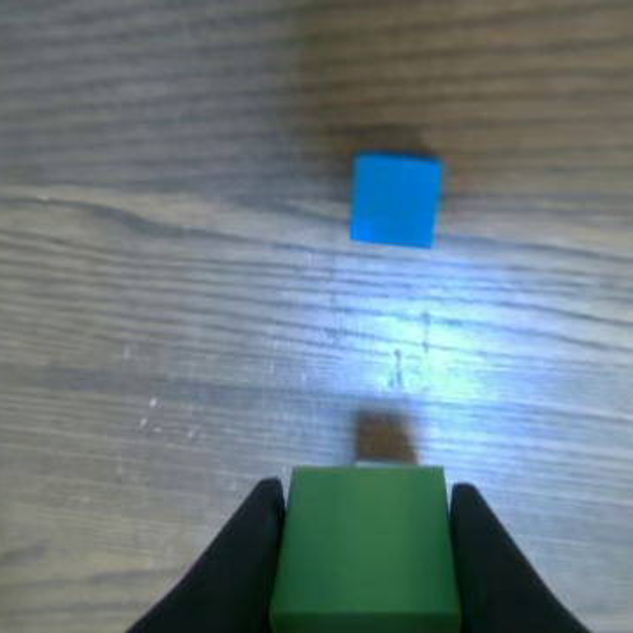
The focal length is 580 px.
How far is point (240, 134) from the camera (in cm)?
20.2
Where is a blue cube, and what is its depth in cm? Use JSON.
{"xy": [396, 199], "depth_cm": 17.7}
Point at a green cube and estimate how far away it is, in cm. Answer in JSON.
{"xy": [364, 540], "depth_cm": 7.8}
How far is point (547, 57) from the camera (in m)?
0.187
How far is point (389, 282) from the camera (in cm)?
21.2
